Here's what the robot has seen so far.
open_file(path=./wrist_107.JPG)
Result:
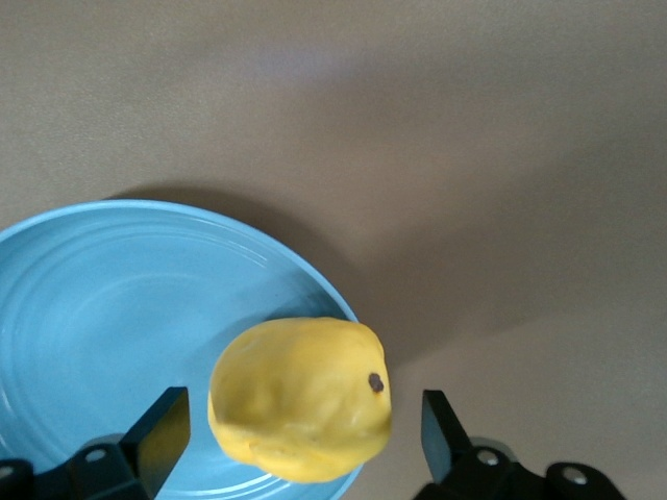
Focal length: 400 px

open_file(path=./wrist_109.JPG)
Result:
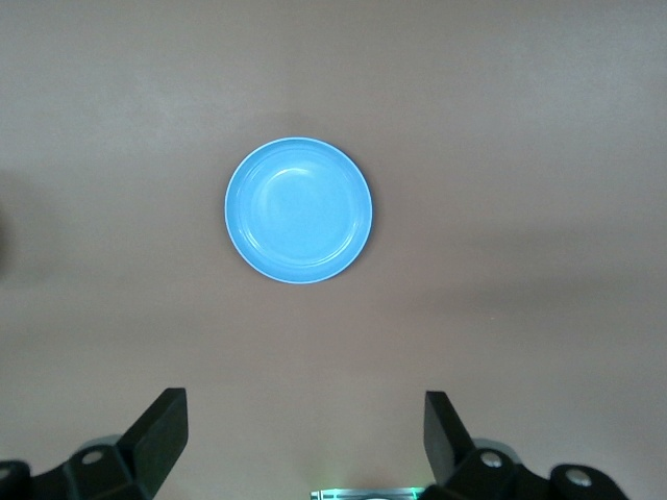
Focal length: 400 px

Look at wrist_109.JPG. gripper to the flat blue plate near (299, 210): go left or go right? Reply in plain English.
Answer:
Confirmed: left.
